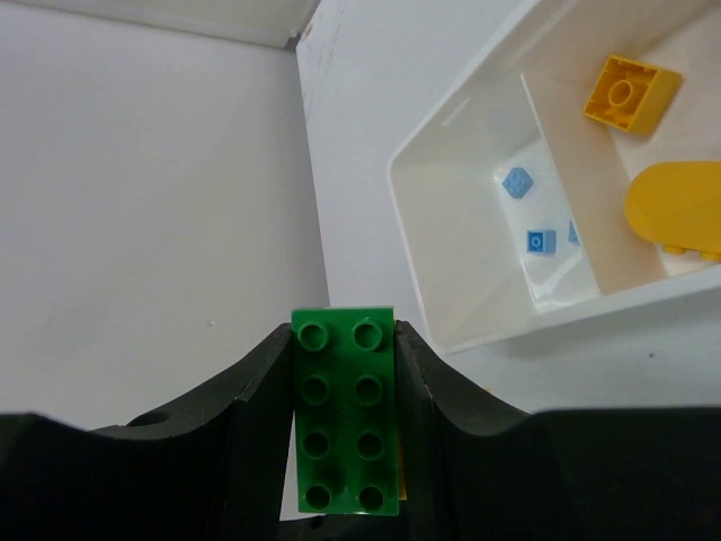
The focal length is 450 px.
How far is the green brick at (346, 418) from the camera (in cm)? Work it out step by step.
Physical span ≈ 6.1 cm
Opposite edges: (342, 308), (350, 513)
Span in pixels = √((350 − 342)² + (513 − 308)²) = 205 px
Depth = focal length × physical span ÷ span in pixels = 450 × 6.1 ÷ 205 = 13.4 cm
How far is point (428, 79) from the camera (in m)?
0.413
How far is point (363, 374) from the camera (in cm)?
13.3
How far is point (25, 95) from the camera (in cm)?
58.9
